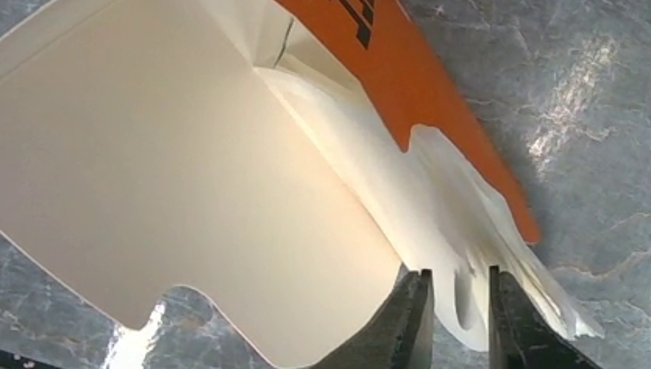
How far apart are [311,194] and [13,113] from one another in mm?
106

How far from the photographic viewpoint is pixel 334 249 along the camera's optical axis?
0.704 ft

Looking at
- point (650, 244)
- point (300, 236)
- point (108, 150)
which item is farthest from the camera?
point (650, 244)

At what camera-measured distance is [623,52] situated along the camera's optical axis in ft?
0.712

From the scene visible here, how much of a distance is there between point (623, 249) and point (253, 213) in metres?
0.152

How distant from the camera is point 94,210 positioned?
13.5 centimetres

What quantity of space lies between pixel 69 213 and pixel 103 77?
3.7 cm

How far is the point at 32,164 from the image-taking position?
0.126 metres

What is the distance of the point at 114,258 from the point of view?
0.134 meters

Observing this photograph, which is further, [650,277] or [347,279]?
[650,277]

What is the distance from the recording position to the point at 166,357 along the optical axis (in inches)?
11.55

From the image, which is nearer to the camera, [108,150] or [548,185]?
[108,150]

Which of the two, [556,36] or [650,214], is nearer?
[556,36]

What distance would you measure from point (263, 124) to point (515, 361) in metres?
0.138

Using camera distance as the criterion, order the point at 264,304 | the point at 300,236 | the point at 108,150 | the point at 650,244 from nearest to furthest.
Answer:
the point at 108,150
the point at 264,304
the point at 300,236
the point at 650,244

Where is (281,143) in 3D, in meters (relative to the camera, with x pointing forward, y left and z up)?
(0.218, 0.012, 0.013)

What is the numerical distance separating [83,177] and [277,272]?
0.196 feet

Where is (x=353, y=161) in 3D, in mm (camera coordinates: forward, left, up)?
(225, -10, 7)

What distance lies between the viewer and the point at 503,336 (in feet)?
0.334

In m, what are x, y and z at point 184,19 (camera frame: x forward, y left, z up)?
(0.205, 0.038, 0.047)

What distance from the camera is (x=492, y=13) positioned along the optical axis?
21.7 cm

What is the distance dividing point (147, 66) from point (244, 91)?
0.046 meters

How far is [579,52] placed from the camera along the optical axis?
0.219 metres
